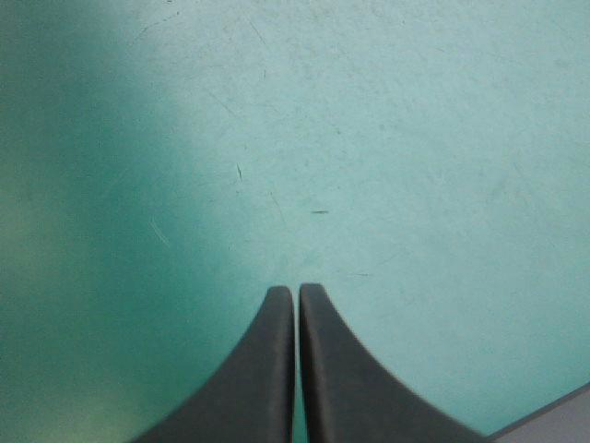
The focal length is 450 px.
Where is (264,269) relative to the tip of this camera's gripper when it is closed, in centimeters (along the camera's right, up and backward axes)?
(-1.5, -0.4, -10.7)

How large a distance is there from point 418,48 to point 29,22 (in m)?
0.241

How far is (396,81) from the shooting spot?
0.889 feet

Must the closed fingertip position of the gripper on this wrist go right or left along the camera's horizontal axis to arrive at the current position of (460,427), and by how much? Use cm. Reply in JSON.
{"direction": "right", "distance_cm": 2.0}

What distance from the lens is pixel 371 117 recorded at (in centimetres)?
26.2

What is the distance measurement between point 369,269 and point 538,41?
0.596 feet

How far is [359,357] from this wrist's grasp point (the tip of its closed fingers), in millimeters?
40

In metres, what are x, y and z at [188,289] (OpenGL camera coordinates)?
(-0.050, -0.044, -0.223)

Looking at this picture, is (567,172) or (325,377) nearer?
(325,377)

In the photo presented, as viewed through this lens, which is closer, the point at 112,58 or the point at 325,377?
the point at 325,377

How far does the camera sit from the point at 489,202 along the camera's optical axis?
0.791 feet

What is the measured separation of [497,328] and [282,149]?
13.9cm

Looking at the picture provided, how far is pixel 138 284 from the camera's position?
224mm

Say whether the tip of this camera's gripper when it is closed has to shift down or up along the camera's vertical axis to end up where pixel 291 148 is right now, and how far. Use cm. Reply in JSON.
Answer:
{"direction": "up", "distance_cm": 6.0}

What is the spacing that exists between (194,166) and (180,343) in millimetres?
92

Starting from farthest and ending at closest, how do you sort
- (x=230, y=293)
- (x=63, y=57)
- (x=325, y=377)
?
(x=63, y=57)
(x=230, y=293)
(x=325, y=377)

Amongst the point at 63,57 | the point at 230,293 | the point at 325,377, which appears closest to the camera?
the point at 325,377

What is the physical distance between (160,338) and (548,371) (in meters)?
0.178

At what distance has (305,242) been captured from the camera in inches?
9.16

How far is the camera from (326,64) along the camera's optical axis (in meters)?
0.276

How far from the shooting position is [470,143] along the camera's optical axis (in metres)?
0.255

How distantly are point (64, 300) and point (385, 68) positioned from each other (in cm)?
21.5

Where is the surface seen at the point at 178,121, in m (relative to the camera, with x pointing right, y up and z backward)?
(-0.064, 0.044, -0.260)

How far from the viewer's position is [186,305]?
220 millimetres

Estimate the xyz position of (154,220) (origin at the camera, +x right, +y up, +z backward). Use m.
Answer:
(-0.071, -0.011, -0.237)

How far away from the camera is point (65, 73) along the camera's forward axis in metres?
0.272
